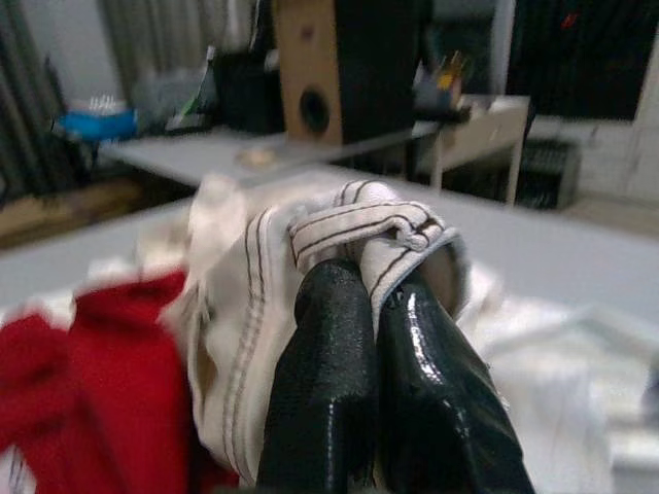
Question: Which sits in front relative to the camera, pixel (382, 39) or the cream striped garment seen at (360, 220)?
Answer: the cream striped garment seen at (360, 220)

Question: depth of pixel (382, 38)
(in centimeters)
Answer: 91.8 centimeters

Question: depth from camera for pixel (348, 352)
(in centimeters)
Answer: 6.2 centimeters

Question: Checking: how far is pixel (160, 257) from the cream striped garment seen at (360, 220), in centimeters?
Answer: 43.2 centimeters

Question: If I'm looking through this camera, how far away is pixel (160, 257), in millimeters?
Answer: 472 millimeters

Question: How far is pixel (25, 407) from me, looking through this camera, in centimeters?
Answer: 21.4 centimeters

